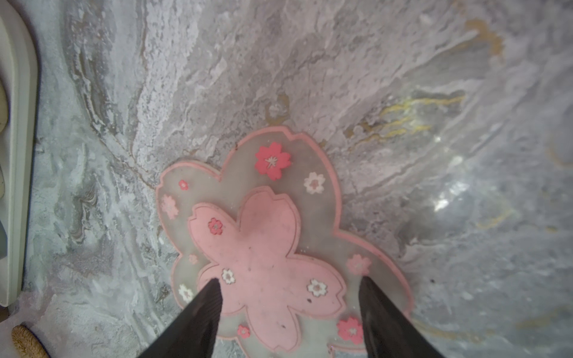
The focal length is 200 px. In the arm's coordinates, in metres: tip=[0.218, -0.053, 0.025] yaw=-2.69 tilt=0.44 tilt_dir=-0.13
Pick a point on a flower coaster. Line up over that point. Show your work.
Flower coaster: pixel (251, 220)
Spot straight below the gripper: (296, 266)
Error right in the picture ≈ -0.026 m
Error up in the picture ≈ 0.022 m
Picture right, in the arm's axes = (cos(yaw), sin(yaw)) = (cos(-2.69), sin(-2.69)) = (-0.900, -0.436)
Picture up, in the arm's axes = (-sin(yaw), cos(yaw)) = (0.436, -0.900)
Move = error right * picture right + error up * picture up = -0.026 * (-0.900, -0.436) + 0.022 * (0.436, -0.900) = (0.033, -0.008) m
New position = tip + move = (0.218, -0.053) + (0.033, -0.008) = (0.251, -0.061) m
Distance to move = sqrt(0.033^2 + (-0.008)^2) = 0.034 m
Lined up before moving (within 0.02 m)? 0.034 >= 0.02, so no
